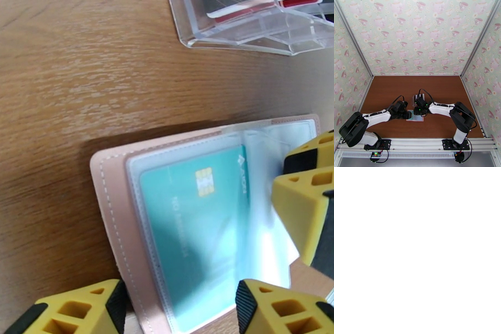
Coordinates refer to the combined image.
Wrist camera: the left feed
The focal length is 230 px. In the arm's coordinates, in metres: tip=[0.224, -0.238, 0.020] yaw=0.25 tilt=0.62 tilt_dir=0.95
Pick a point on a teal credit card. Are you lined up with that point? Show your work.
Teal credit card: at (195, 230)
Going straight down, the gripper lands at: (181, 279)
Error right in the picture ≈ 0.007 m
Error up in the picture ≈ 0.023 m
Picture right, in the arm's axes = (cos(yaw), sin(yaw)) = (cos(0.25), sin(0.25)) = (0.969, 0.247)
Picture up, in the arm's axes = (-sin(yaw), cos(yaw)) = (-0.247, 0.969)
Move = error right × picture right + error up × picture up = 0.007 × (0.969, 0.247) + 0.023 × (-0.247, 0.969) = (0.001, 0.024) m
New position = tip + move = (0.224, -0.238) + (0.001, 0.024) = (0.225, -0.214) m
Length of the move = √(0.001² + 0.024²) = 0.024 m
Lined up (within 0.02 m)? 0.024 ≥ 0.02, so no
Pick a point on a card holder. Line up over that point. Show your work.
Card holder: at (109, 181)
Going straight down, the gripper lands at: (181, 279)
Error right in the picture ≈ -0.028 m
Error up in the picture ≈ 0.046 m
Picture right, in the arm's axes = (cos(yaw), sin(yaw)) = (cos(0.25), sin(0.25)) = (0.969, 0.247)
Picture up, in the arm's axes = (-sin(yaw), cos(yaw)) = (-0.247, 0.969)
Move = error right × picture right + error up × picture up = -0.028 × (0.969, 0.247) + 0.046 × (-0.247, 0.969) = (-0.038, 0.038) m
New position = tip + move = (0.224, -0.238) + (-0.038, 0.038) = (0.186, -0.200) m
Length of the move = √((-0.038)² + 0.038²) = 0.054 m
Lined up already (within 0.02 m)? 0.054 ≥ 0.02, so no
